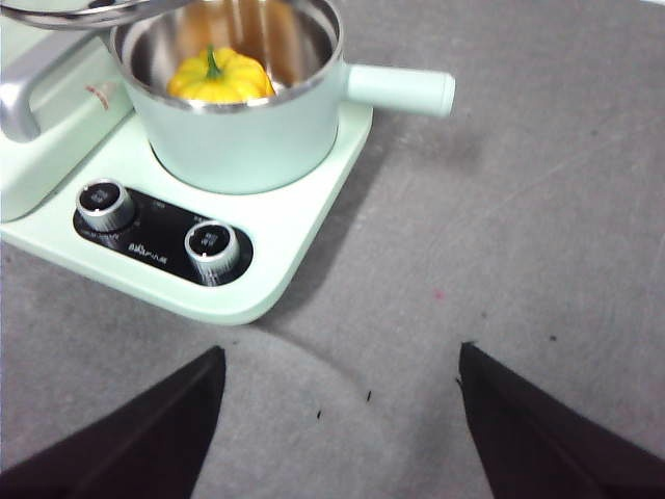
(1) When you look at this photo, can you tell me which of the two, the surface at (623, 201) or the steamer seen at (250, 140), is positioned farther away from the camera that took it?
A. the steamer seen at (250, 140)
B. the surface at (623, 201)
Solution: B. the surface at (623, 201)
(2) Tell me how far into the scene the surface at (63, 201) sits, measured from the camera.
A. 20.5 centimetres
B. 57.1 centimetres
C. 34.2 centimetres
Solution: C. 34.2 centimetres
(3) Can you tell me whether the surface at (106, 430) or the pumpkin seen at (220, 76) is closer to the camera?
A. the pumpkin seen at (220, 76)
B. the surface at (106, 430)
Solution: B. the surface at (106, 430)
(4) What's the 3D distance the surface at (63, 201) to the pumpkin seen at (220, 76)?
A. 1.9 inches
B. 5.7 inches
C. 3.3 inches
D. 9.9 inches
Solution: B. 5.7 inches
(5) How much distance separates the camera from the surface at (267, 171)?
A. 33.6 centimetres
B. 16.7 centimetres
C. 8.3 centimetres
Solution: A. 33.6 centimetres
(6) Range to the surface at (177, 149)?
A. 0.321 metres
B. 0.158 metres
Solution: A. 0.321 metres
